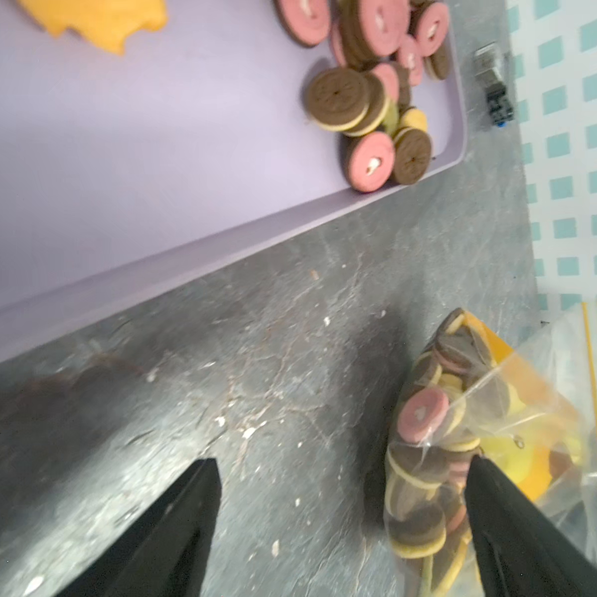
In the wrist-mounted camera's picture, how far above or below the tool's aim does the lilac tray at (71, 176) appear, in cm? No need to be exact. up 7 centimeters
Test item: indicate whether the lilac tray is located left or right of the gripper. left
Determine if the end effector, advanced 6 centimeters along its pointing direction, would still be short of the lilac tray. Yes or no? no
